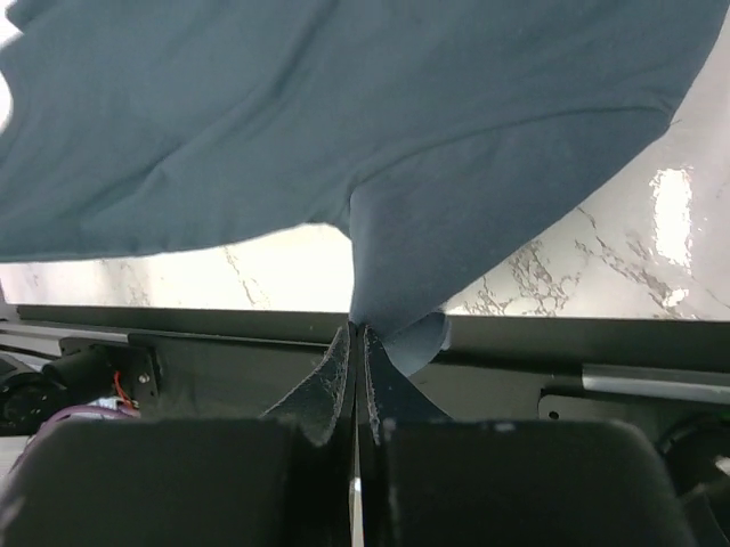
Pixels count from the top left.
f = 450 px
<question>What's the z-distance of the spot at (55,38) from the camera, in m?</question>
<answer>0.396m</answer>
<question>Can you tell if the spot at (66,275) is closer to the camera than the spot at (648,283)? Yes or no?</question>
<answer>no</answer>
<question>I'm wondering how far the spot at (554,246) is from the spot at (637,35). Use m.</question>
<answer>0.119m</answer>
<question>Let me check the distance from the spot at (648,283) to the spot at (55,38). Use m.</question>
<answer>0.512m</answer>
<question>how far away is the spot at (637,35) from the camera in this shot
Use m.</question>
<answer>0.228m</answer>
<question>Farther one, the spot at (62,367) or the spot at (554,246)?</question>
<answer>the spot at (62,367)</answer>
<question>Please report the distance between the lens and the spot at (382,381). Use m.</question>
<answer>0.096m</answer>
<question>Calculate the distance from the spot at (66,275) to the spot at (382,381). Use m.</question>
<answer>0.617m</answer>
